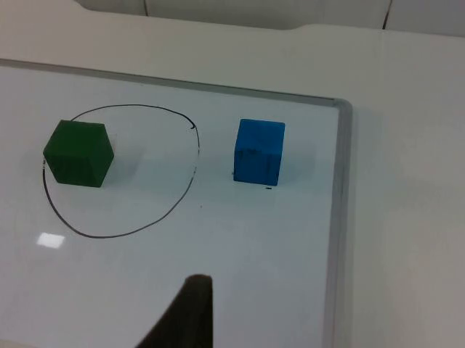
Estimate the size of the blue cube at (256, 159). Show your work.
True span: about 6.7 cm
Opposite edges: (254, 182), (262, 120)
Apparent span = sqrt((262 - 254)^2 + (182 - 120)^2) = 63 px
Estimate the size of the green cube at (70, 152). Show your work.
True span: about 7.3 cm
Opposite edges: (44, 150), (112, 156)
Apparent span = sqrt((112 - 44)^2 + (156 - 150)^2) = 68 px
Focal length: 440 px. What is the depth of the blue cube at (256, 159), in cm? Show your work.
Depth = focal length * true span / apparent span = 440 * 6.7 / 63 = 46.8 cm
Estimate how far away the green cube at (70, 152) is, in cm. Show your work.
Depth = focal length * true span / apparent span = 440 * 7.3 / 68 = 47.2 cm
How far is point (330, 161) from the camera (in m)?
0.51
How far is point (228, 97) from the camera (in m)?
0.58
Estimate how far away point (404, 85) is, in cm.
60.4
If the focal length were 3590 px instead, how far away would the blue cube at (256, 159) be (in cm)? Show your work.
Depth = focal length * true span / apparent span = 3590 * 6.7 / 63 = 381.8 cm
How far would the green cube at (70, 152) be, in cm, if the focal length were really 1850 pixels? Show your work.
Depth = focal length * true span / apparent span = 1850 * 7.3 / 68 = 198.6 cm
